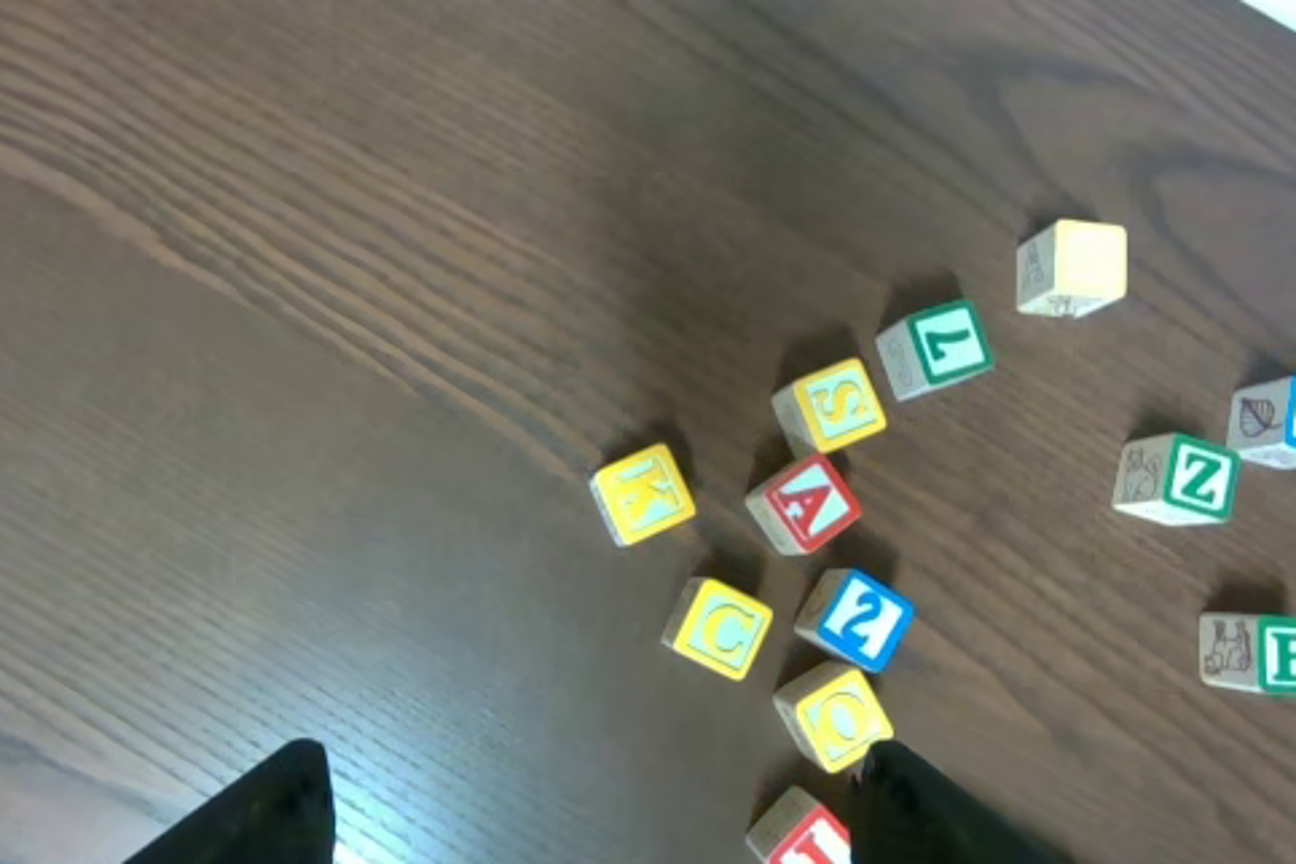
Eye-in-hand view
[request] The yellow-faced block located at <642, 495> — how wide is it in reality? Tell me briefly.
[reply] 3.2 cm or so.
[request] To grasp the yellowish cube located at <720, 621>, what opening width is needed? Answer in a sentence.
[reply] That'd be about 3.4 cm.
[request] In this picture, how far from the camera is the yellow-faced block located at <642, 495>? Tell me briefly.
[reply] Around 32.9 cm.
